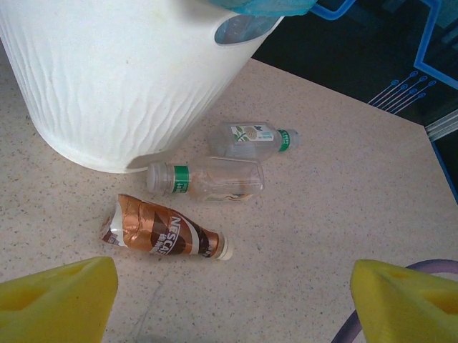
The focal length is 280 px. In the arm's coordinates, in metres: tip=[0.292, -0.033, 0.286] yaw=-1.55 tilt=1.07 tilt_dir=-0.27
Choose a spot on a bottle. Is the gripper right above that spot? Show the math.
Bottle: pixel (210, 179)
Going straight down, the gripper lands at: (119, 312)
Offset right in the picture ≈ 0.079 m
Offset up in the picture ≈ 0.164 m
Picture right, in the arm's axes = (cos(yaw), sin(yaw)) = (cos(-1.55), sin(-1.55)) = (0.021, -1.000)
Picture up, in the arm's axes = (-sin(yaw), cos(yaw)) = (1.000, 0.021)
Move = offset right * picture right + offset up * picture up = 0.079 * (0.021, -1.000) + 0.164 * (1.000, 0.021) = (0.166, -0.076) m
Target = tip + move = (0.292, -0.033) + (0.166, -0.076) = (0.458, -0.109) m
Distance to move = sqrt(0.166^2 + (-0.076)^2) = 0.183 m
Lined up (within 0.02 m)? 0.183 >= 0.02, so no
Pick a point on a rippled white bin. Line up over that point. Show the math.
Rippled white bin: pixel (118, 76)
Going straight down, the gripper lands at: (119, 312)
Offset right in the picture ≈ -0.056 m
Offset up in the picture ≈ 0.146 m
Picture right, in the arm's axes = (cos(yaw), sin(yaw)) = (cos(-1.55), sin(-1.55)) = (0.021, -1.000)
Picture up, in the arm's axes = (-sin(yaw), cos(yaw)) = (1.000, 0.021)
Move = offset right * picture right + offset up * picture up = -0.056 * (0.021, -1.000) + 0.146 * (1.000, 0.021) = (0.145, 0.059) m
Target = tip + move = (0.292, -0.033) + (0.145, 0.059) = (0.437, 0.026) m
Distance to move = sqrt(0.145^2 + 0.059^2) = 0.157 m
Lined up before moving (within 0.02 m)? 0.157 >= 0.02, so no
